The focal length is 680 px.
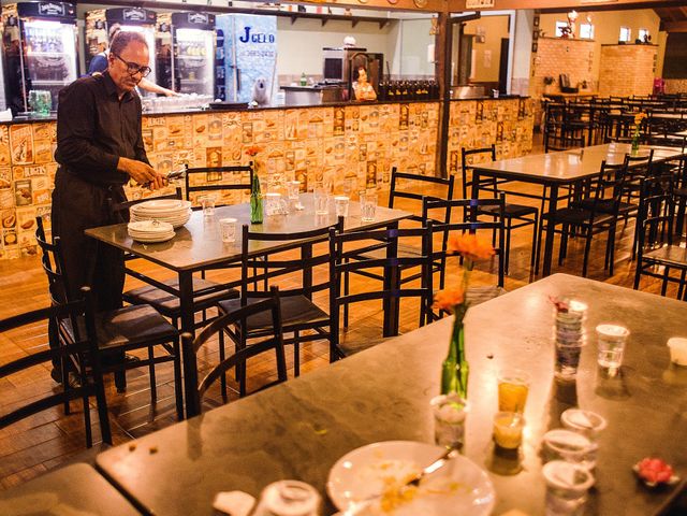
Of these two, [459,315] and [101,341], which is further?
[101,341]

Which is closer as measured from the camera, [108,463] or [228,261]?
[108,463]

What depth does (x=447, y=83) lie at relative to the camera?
9273mm

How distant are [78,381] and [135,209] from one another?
35.2 inches

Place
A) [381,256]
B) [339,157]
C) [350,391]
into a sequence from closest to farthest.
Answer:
[350,391] < [381,256] < [339,157]

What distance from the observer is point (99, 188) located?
3.52m

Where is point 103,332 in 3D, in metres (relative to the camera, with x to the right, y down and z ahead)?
(-1.04, 0.32, 2.94)

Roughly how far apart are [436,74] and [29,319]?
8.12 meters

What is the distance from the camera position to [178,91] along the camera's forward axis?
9383 mm

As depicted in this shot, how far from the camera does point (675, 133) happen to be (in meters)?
8.16

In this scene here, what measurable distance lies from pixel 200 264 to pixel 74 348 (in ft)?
2.45

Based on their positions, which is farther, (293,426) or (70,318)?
(70,318)

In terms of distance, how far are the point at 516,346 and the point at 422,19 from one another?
11557 mm

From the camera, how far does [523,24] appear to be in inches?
475

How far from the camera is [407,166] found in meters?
8.98

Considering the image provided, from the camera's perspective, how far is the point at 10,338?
4.04 m

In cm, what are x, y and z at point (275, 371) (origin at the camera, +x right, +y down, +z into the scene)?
(-37, 61, 368)

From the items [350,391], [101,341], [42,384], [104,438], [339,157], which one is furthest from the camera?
[339,157]

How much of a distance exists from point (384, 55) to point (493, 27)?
3904 millimetres

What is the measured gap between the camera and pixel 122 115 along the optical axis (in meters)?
3.57

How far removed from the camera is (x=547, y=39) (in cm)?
1653

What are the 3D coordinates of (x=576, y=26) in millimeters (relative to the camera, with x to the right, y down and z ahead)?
(6083, -6027, 17750)

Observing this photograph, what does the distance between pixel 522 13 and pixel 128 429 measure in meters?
10.9
